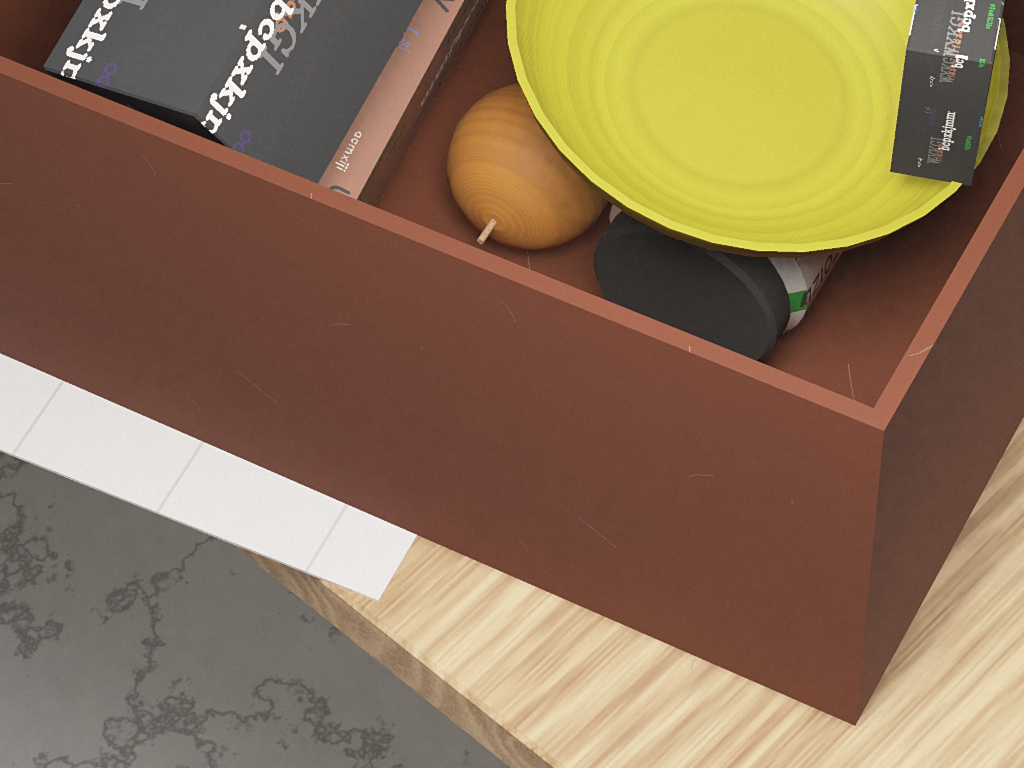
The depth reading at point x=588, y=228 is 120.8 centimetres.
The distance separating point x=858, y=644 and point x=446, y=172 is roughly 27.8 centimetres.
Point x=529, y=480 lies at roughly 109.2 centimetres from the camera.
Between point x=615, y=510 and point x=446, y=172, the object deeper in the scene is point x=446, y=172.
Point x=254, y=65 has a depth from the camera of 105.8 centimetres.
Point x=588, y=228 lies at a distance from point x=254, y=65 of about 19.1 centimetres.
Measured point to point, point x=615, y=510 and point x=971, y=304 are 13.9 centimetres apart.
